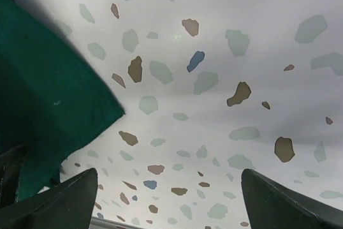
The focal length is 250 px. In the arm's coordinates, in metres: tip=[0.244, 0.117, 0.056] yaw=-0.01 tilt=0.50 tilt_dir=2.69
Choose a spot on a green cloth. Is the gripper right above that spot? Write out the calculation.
Green cloth: pixel (26, 96)
Going straight down, the gripper lands at: (200, 131)
Gap right in the picture ≈ -0.159 m
Gap up in the picture ≈ 0.002 m
Picture right, in the arm's axes = (cos(yaw), sin(yaw)) = (cos(-0.01), sin(-0.01)) = (1.000, -0.010)
Picture up, in the arm's axes = (-sin(yaw), cos(yaw)) = (0.010, 1.000)
Move = gap right · picture right + gap up · picture up = -0.159 · (1.000, -0.010) + 0.002 · (0.010, 1.000) = (-0.159, 0.004) m
New position = tip + move = (0.244, 0.117) + (-0.159, 0.004) = (0.085, 0.121) m
Length of the move = √((-0.159)² + 0.004²) = 0.159 m
Lined up (within 0.02 m)? 0.159 ≥ 0.02, so no
